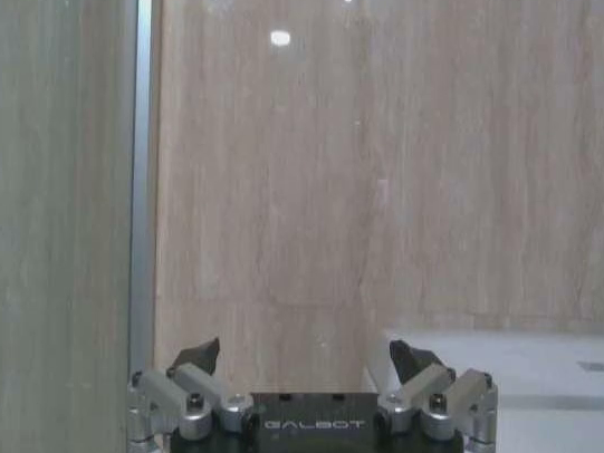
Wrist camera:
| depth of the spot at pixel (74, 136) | 0.58 metres |
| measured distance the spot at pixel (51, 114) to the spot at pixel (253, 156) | 0.33 metres |
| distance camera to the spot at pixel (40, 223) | 0.58 metres |
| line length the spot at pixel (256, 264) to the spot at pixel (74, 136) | 0.33 metres |
